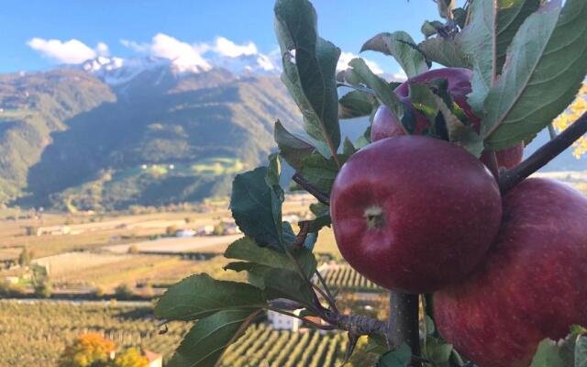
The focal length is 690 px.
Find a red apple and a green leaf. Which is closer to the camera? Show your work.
Red apple: at (415, 213), depth ≈ 31.0 cm
Green leaf: at (205, 298), depth ≈ 39.8 cm
Comparison: 31.0 < 39.8
Closer to the camera: red apple
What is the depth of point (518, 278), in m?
0.318
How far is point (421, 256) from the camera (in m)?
0.310
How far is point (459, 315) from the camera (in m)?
0.337
